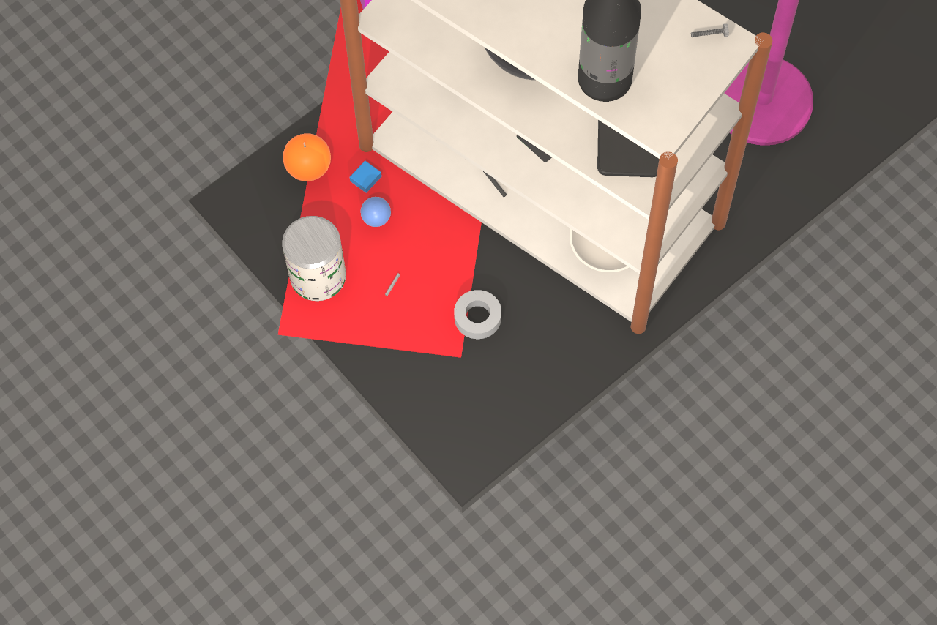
Prompt: Of the bolt at pixel x=712, y=31 and the surface at x=537, y=217, which is a longer way from the camera?
[1] the bolt at pixel x=712, y=31 [2] the surface at x=537, y=217
Response: [2]

Prompt: Of the surface at x=596, y=5 and the can at pixel x=314, y=257, which is a longer way from the camera?
[1] the can at pixel x=314, y=257 [2] the surface at x=596, y=5
Response: [1]

Prompt: Of the surface at x=769, y=424 and the ball at pixel x=375, y=211, which is a longer way from the camera?
[1] the ball at pixel x=375, y=211 [2] the surface at x=769, y=424
Response: [2]

Prompt: Depth of the surface at x=463, y=326 from the viewer?
[1] 1.1 feet [2] 4.2 feet [3] 2.1 feet [4] 8.1 feet
Response: [4]

Prompt: What's the distance from my viewpoint to the surface at x=595, y=306?
[1] 8.2 feet [2] 13.0 feet [3] 32.2 feet [4] 20.5 feet
Response: [1]

Prompt: Would you say the surface at x=309, y=173 lies more than 4 feet from where the camera is?
[1] No [2] Yes
Response: [2]

Prompt: Give the depth of the surface at x=360, y=5 relative to the camera.
[1] 14.2 feet [2] 23.0 feet [3] 8.8 feet [4] 37.1 feet
Response: [3]

